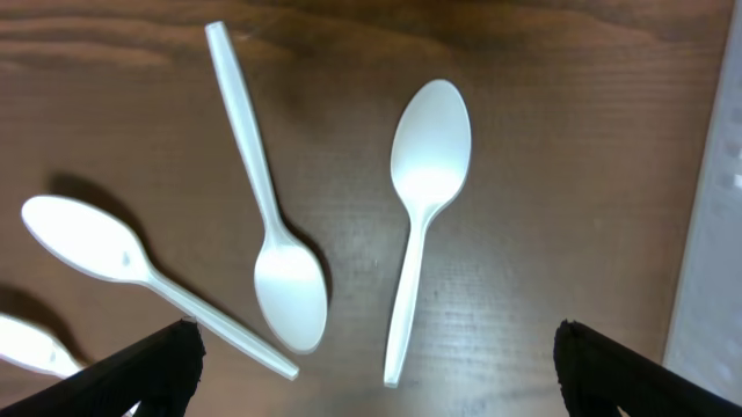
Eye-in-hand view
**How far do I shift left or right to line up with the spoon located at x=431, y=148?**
Something like 2.8 centimetres right.

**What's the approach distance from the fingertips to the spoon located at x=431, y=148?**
10.1 centimetres from the fingertips.

